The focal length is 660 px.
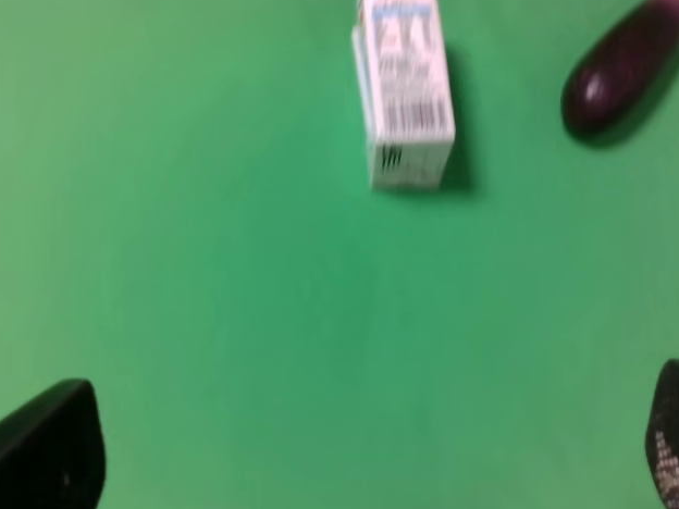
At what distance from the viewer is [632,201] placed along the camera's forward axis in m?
0.386

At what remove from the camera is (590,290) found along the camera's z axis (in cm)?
36.9

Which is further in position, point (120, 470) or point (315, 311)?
point (315, 311)

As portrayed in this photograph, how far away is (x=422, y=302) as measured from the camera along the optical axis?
36.4 cm

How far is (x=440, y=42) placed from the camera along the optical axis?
13.28 inches

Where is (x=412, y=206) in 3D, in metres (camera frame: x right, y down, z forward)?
(0.042, -0.028, 0.381)

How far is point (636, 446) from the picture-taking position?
0.313 feet

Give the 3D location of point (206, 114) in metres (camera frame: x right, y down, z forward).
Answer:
(-0.079, -0.083, 0.393)

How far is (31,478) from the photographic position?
0.088 metres

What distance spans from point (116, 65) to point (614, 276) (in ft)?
1.033

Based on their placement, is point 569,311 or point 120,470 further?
point 569,311

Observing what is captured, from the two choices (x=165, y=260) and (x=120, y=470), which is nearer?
(x=120, y=470)

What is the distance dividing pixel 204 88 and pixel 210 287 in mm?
123

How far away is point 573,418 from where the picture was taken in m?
0.348

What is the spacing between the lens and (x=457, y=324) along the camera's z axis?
1.184ft

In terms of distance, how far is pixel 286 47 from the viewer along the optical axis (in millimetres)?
408

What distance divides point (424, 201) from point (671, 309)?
0.149 m

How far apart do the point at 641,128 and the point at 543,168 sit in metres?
0.067

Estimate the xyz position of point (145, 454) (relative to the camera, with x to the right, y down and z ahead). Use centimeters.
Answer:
(-3.2, 3.3, 11.2)

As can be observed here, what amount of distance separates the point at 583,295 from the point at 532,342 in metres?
0.041

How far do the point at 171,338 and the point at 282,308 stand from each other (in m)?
0.061
